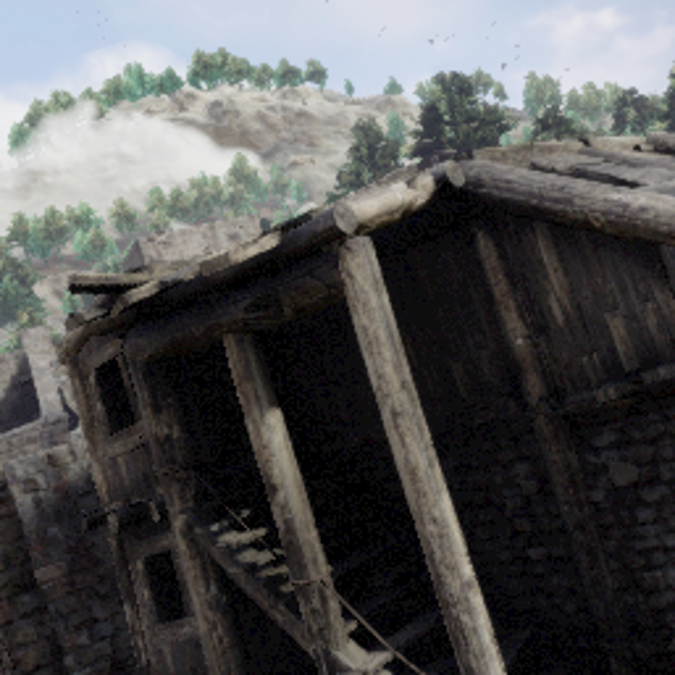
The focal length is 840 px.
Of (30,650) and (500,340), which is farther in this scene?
(30,650)

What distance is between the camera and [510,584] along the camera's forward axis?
10869 mm

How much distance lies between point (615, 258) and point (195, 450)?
6502 mm

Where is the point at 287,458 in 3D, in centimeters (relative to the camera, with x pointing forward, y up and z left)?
(1041, -142, 51)

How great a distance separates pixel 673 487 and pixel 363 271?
4.15m

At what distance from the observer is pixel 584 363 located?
945 cm

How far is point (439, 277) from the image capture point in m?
10.8

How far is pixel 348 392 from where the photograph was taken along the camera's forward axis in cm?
1251

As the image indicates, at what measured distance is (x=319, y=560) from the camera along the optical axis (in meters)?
10.3

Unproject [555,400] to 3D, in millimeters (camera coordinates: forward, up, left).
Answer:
(9512, -729, -2550)

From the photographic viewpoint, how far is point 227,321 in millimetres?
10370

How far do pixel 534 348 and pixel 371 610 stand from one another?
12.5 ft

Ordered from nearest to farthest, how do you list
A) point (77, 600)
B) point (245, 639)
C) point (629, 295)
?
point (629, 295) < point (245, 639) < point (77, 600)

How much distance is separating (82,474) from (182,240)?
27138 millimetres

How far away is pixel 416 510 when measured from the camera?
8660 millimetres

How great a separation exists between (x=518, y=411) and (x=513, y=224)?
2.30 meters

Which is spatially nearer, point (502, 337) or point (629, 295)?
point (629, 295)

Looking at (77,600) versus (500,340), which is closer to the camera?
(500,340)

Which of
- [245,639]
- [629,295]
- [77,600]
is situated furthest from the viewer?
[77,600]

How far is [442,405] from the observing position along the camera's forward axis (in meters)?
11.1

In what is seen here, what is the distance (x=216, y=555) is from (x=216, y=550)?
0.28m

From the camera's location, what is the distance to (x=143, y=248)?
42703mm

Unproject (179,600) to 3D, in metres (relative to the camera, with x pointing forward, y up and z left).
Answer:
(13.47, -3.88, 2.21)
